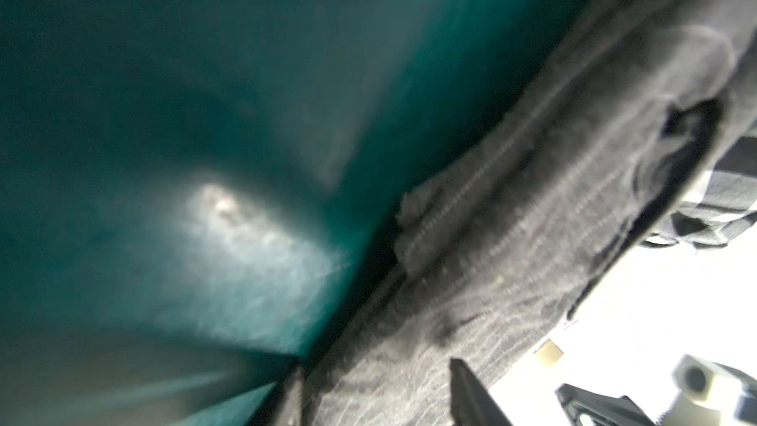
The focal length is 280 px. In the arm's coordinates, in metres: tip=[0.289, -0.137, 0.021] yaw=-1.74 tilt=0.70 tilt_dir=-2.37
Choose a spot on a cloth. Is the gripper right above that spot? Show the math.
Cloth: pixel (655, 82)
Going straight down, the gripper lands at: (373, 383)
Offset right in the image ≈ 0.055 m
Offset up in the image ≈ 0.083 m
Image right, in the arm's axes = (cos(yaw), sin(yaw)) = (cos(-1.74), sin(-1.74)) = (-0.168, -0.986)
Image up, in the arm's axes = (-sin(yaw), cos(yaw)) = (0.986, -0.168)
Move = offset right * image right + offset up * image up = 0.055 * (-0.168, -0.986) + 0.083 * (0.986, -0.168) = (0.073, -0.068) m
Goal = tip + move = (0.289, -0.137) + (0.073, -0.068) = (0.362, -0.205) m
Distance to move = sqrt(0.073^2 + (-0.068)^2) = 0.100 m
Lined up (within 0.02 m)? 0.100 >= 0.02, so no
